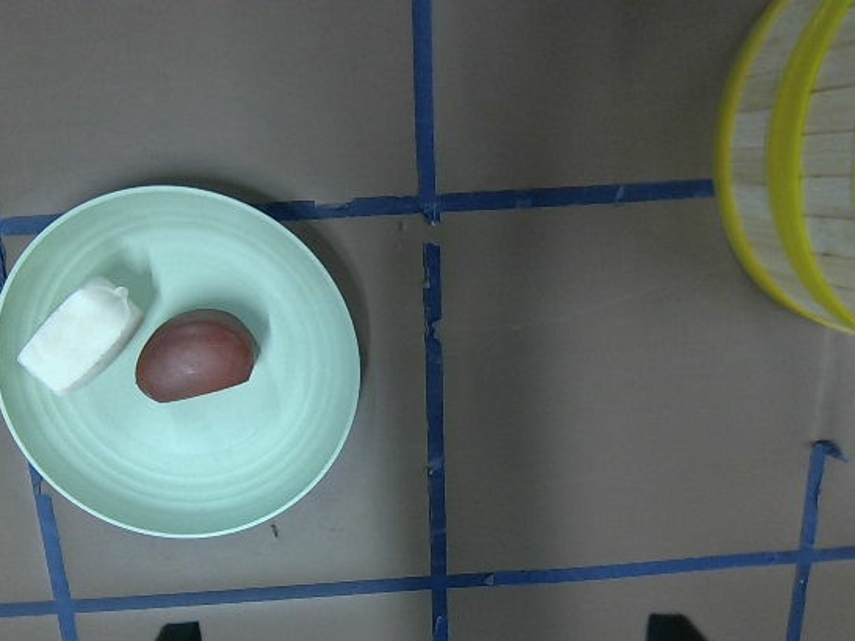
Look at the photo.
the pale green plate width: 8 in
